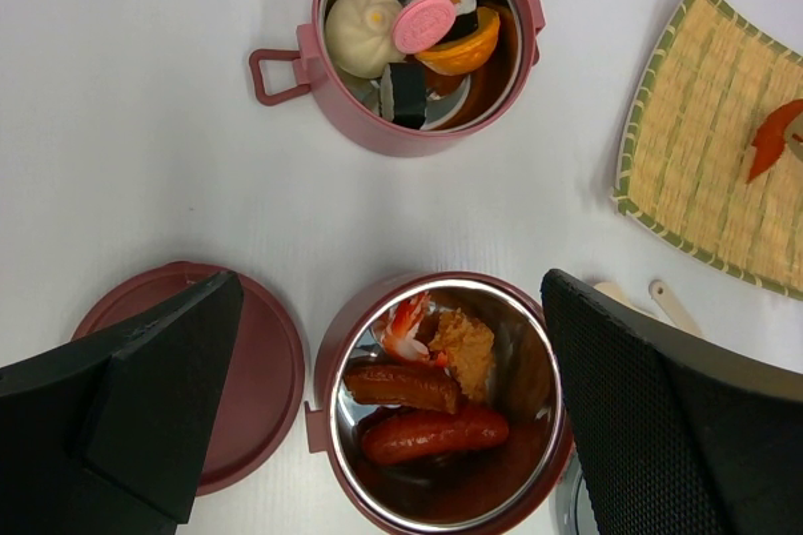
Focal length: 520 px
> What is the projected distance from the fingertips to the pink disc near (422, 23) along the approach direction? Answer in m. No need to be exact. Digits only.
0.23
> Teleop check — nudging the hand 0.11 m forward, would it still be short of the red lid near (263, 391)? Answer yes or no.
No
> how much do we shift the wrist sideways to center the fingers on the pink disc near (422, 23)
Answer in m. No need to be exact.
right: 0.02
> To center the gripper on the red lid near (263, 391), go left or right?
left
